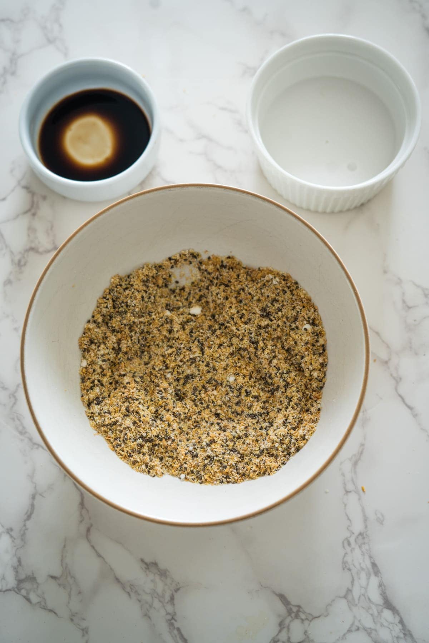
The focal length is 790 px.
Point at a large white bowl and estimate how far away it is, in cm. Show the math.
Pixel: (152, 243)
Opposite edges: (47, 443), (322, 238)
Apparent span = √((322 - 47)² + (443 - 238)²) = 343 px
Actual span ≈ 18.2 cm
Depth = focal length × actual span / apparent span = 790 × 18.2 / 343 = 41.9 cm
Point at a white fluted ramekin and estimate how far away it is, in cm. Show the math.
Pixel: (332, 120)
Opposite edges: (307, 209), (356, 38)
Apparent span = √((356 - 307)² + (209 - 38)²) = 178 px
Actual span ≈ 10.1 cm
Depth = focal length × actual span / apparent span = 790 × 10.1 / 178 = 44.8 cm
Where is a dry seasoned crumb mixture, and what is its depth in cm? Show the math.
Pixel: (205, 368)
Opposite edges: (83, 358), (324, 377)
Apparent span = √((324 - 83)² + (377 - 358)²) = 242 px
Actual span ≈ 13.3 cm
Depth = focal length × actual span / apparent span = 790 × 13.3 / 242 = 43.4 cm
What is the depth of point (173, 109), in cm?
47.1
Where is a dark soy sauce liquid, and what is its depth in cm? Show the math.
Pixel: (92, 135)
Opposite edges: (38, 150), (148, 121)
Apparent span = √((148 - 38)² + (150 - 121)²) = 114 px
Actual span ≈ 6.6 cm
Depth = focal length × actual span / apparent span = 790 × 6.6 / 114 = 45.7 cm
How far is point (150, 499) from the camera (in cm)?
41.4
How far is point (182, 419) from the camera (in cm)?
43.2
